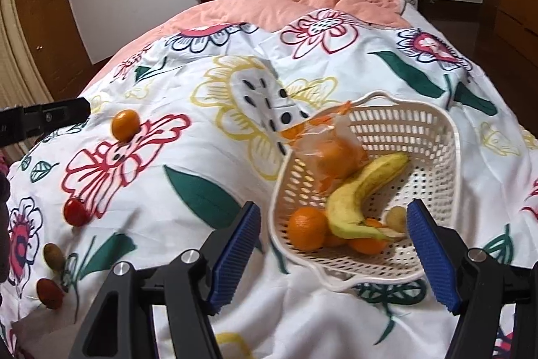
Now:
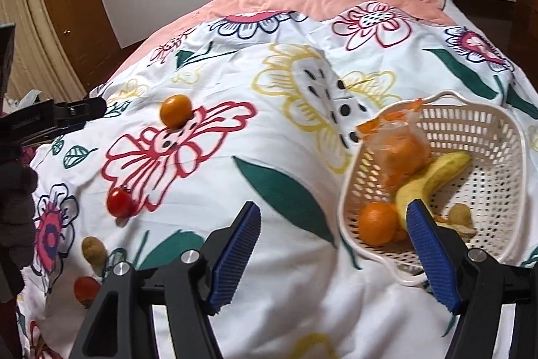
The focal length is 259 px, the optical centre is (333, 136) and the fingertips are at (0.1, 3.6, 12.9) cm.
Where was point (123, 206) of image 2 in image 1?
[77, 215]
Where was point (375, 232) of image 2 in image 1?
[303, 237]
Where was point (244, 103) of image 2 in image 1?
[181, 115]
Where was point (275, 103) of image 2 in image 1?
[208, 113]
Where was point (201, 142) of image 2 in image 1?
[142, 153]
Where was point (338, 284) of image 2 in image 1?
[260, 287]
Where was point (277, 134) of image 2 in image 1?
[205, 143]
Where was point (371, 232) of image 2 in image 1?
[298, 237]
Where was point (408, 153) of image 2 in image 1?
[338, 157]
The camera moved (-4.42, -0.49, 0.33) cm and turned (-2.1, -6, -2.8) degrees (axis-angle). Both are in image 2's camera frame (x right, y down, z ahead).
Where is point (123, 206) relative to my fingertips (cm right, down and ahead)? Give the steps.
Same point in image 1: (77, 215)
Lens distortion: too large to triangulate
Depth by eye ≈ 17.0 cm
Right of the camera ≈ -19.1 cm
Down from the camera ≈ 6.4 cm
Offset = (right, down, depth) - fingertips = (-19.1, 6.4, 17.0) - (0.1, 3.6, 12.9) = (-19.2, 2.8, 4.1) cm
Would closing now pinch that exact spot? no
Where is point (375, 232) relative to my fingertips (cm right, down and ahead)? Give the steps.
Same point in image 1: (303, 237)
Lens distortion: too large to triangulate
Depth by eye ≈ 21.7 cm
Right of the camera ≈ 3.7 cm
Down from the camera ≈ 8.5 cm
Offset = (right, down, depth) - fingertips = (3.7, 8.5, 21.7) - (0.1, 3.6, 12.9) = (3.6, 4.9, 8.8) cm
Would closing now pinch that exact spot? no
